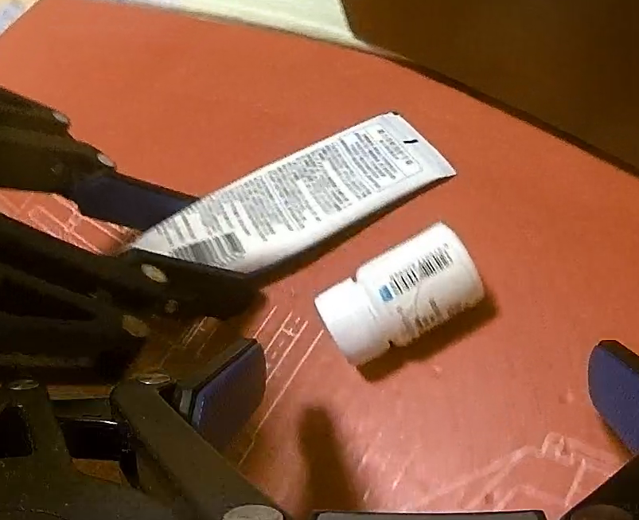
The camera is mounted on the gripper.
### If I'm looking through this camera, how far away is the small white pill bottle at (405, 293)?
170 mm

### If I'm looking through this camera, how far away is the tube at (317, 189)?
222 mm

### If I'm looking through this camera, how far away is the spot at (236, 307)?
209 mm

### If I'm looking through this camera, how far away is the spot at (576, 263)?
183 mm

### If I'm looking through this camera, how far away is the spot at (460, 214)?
208 mm

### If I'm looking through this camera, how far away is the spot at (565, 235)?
190 mm

